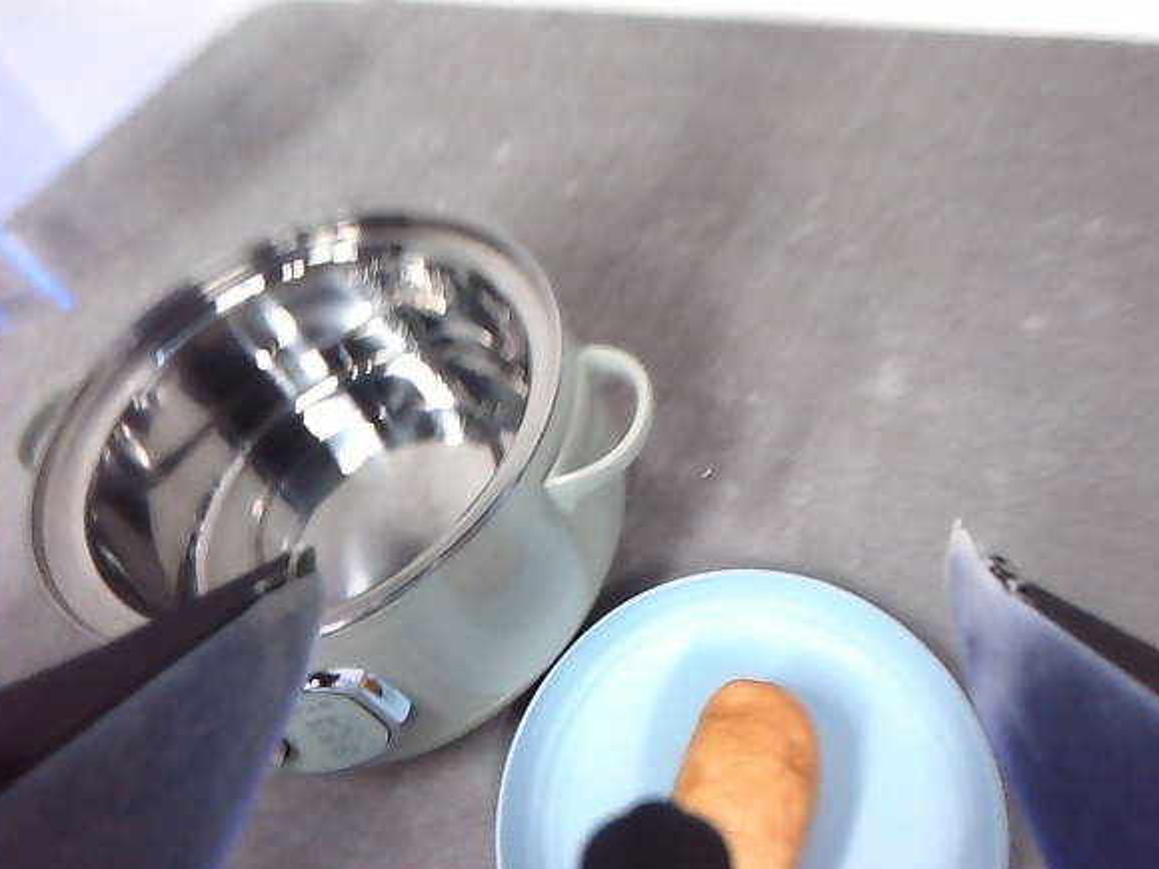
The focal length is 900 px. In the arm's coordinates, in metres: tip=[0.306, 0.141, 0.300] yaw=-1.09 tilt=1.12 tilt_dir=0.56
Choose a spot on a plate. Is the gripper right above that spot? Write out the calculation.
Plate: at (588, 762)
Spot straight below the gripper: below the image
Gap right in the image ≈ -0.067 m
Gap up in the image ≈ 0.077 m
Image right, in the arm's axes = (cos(yaw), sin(yaw)) = (cos(-1.09), sin(-1.09)) = (0.462, -0.887)
Image up, in the arm's axes = (-sin(yaw), cos(yaw)) = (0.887, 0.462)
Move = gap right × image right + gap up × image up = -0.067 × (0.462, -0.887) + 0.077 × (0.887, 0.462) = (0.037, 0.095) m
New position = tip + move = (0.306, 0.141) + (0.037, 0.095) = (0.343, 0.236) m
Distance to move = √(0.037² + 0.095²) = 0.102 m
Lined up (within 0.02 m)? 0.102 ≥ 0.02, so no
